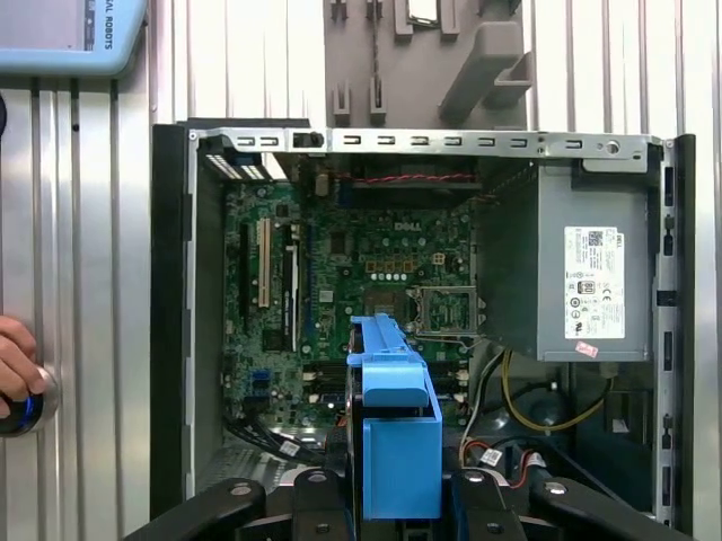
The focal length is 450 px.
From the image, the width of the power supply is estimated at 14.9 centimeters.
The distance between the lens and the blue carrier is 11.8 centimeters.
From the power supply seen at [575, 272] to the blue carrier seen at [394, 428] it is 24.1 centimeters.
